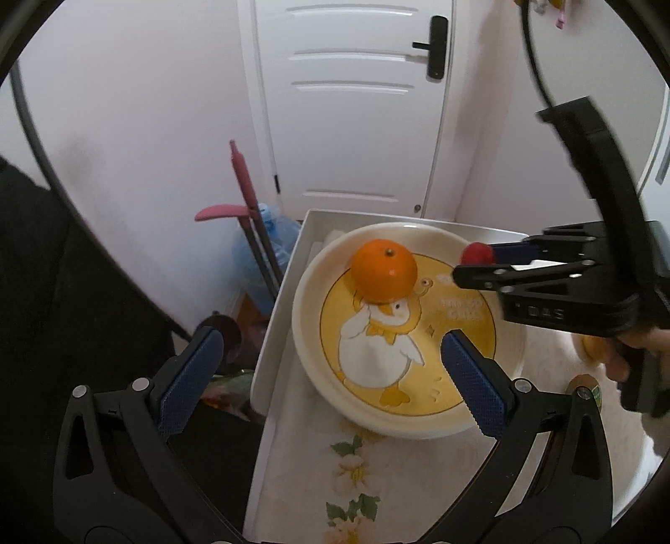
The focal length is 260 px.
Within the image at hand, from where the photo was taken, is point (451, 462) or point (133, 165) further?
point (133, 165)

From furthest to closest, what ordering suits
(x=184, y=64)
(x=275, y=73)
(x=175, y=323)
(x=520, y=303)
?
(x=275, y=73) → (x=184, y=64) → (x=175, y=323) → (x=520, y=303)

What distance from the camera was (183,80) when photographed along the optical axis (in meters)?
0.50

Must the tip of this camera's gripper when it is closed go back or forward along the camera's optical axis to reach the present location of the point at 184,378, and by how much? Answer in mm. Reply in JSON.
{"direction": "back", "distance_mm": 60}

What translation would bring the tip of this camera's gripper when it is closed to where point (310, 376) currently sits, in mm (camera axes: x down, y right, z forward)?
(43, -15, 21)

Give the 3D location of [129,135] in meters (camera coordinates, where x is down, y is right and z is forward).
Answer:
(-0.268, -0.453, 0.390)

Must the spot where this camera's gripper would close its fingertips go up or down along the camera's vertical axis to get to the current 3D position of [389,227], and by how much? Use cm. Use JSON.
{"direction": "up", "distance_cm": 6.2}

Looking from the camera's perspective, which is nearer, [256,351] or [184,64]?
[184,64]

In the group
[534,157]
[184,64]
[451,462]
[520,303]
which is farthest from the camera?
[534,157]

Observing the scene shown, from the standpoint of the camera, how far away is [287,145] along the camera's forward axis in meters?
1.09

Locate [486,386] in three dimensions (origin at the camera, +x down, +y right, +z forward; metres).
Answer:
(0.042, 0.050, 0.065)

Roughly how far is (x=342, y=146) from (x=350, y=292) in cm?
98.1

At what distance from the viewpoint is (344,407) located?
0.14 meters

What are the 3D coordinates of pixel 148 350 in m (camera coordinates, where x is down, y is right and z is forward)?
(0.153, -0.300, 0.317)

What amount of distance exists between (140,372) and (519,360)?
46.2 cm

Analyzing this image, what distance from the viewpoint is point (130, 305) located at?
0.30 metres

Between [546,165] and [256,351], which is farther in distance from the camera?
[256,351]

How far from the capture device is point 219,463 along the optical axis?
21.3cm

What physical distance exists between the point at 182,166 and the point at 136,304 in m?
0.47

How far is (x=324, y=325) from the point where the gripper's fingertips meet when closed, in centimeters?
8.0

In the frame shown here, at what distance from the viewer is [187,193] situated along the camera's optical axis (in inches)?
26.05

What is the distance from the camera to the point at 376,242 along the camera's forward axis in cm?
21.5

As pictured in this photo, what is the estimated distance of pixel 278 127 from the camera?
3.332 ft

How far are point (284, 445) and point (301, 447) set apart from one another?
12mm

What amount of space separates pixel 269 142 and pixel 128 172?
75.8cm

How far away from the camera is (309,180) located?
4.018 feet

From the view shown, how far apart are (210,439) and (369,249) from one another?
12.42 inches
